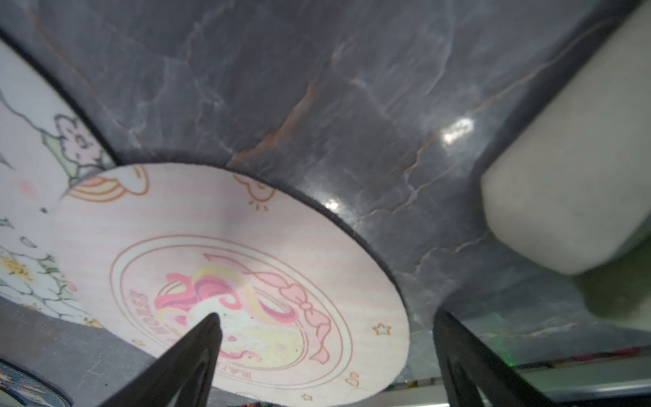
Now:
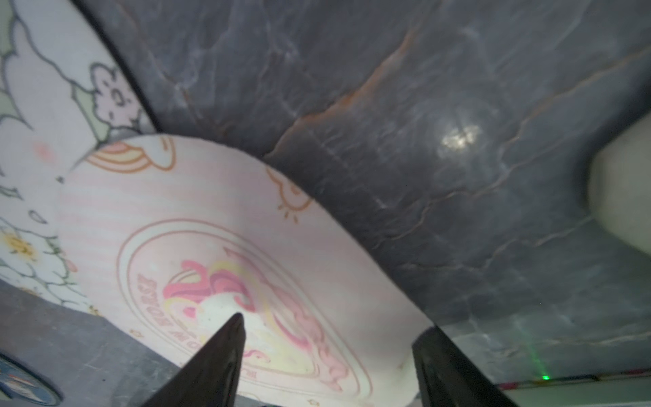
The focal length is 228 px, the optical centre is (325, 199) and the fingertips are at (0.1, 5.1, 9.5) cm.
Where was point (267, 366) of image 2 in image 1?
[259, 365]
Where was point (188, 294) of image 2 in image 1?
[176, 304]
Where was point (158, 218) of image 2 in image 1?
[140, 238]
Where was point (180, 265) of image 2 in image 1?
[165, 279]
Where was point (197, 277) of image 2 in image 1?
[182, 287]
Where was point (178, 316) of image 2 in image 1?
[171, 325]
